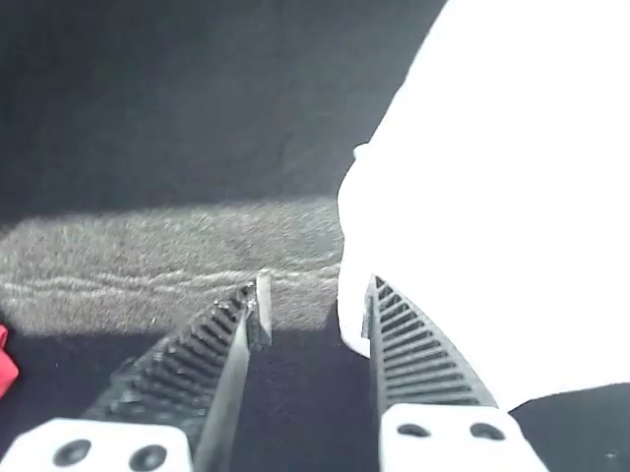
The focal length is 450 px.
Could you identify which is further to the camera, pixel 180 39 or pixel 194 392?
pixel 180 39

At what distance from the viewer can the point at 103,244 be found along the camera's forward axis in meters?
0.22

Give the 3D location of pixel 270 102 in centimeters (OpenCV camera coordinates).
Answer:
(-1.6, -5.8, 20.5)

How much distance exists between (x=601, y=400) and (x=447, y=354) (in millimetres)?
187

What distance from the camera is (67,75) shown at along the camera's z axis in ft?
0.68

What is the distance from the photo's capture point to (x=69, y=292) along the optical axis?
22.5cm

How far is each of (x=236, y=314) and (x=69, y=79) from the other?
156 mm

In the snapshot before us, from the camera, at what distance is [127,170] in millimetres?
213

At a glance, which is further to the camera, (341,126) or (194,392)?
(341,126)

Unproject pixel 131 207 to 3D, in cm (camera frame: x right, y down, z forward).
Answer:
(-8.3, -1.0, 21.5)

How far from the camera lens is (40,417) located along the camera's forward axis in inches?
9.65

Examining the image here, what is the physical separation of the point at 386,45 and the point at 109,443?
0.18 m

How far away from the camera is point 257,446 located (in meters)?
0.24

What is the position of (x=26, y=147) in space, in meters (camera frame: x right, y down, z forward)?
(-0.133, -0.039, 0.214)

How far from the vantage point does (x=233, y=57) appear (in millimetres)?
201

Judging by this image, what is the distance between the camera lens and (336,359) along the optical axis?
0.23 meters

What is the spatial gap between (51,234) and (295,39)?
0.15 meters

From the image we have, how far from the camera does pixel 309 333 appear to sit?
0.23 m

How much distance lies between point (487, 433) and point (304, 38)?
0.17 metres

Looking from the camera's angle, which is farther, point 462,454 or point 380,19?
point 380,19

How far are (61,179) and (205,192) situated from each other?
70 millimetres
